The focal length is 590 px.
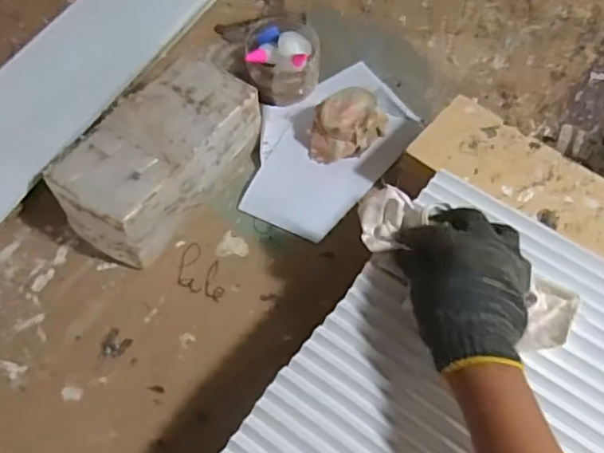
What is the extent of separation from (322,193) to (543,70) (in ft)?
1.14

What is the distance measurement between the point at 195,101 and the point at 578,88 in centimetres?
49.2

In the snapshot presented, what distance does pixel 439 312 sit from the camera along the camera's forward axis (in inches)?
17.50

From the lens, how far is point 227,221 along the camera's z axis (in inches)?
26.38

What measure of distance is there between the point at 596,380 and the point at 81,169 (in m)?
0.51

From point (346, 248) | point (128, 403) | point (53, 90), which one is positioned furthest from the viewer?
point (53, 90)

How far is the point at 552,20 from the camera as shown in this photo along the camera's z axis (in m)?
0.81

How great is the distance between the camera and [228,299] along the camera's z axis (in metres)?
0.62

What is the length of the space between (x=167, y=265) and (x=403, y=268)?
264mm

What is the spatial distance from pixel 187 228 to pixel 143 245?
0.07 metres

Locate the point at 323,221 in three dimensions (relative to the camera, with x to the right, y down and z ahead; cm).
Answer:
(2.4, -0.6, 67.2)

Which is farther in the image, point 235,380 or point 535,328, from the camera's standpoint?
point 235,380

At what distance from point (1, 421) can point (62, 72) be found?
418mm

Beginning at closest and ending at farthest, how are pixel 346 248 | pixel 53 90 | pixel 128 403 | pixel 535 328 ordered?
pixel 535 328 < pixel 128 403 < pixel 346 248 < pixel 53 90

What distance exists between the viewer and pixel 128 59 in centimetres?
79.4

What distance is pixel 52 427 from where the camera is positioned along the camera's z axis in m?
0.55

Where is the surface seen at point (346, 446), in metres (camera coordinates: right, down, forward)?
(0.034, 0.170, 0.456)

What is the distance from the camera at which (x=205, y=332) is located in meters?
0.61

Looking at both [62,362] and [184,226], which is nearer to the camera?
[62,362]

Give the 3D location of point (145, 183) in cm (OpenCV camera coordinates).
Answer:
(-15.4, -4.3, 58.2)

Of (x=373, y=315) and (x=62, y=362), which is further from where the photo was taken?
(x=62, y=362)

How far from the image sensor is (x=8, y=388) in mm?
569

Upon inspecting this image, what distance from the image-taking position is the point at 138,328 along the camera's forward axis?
60.8 centimetres
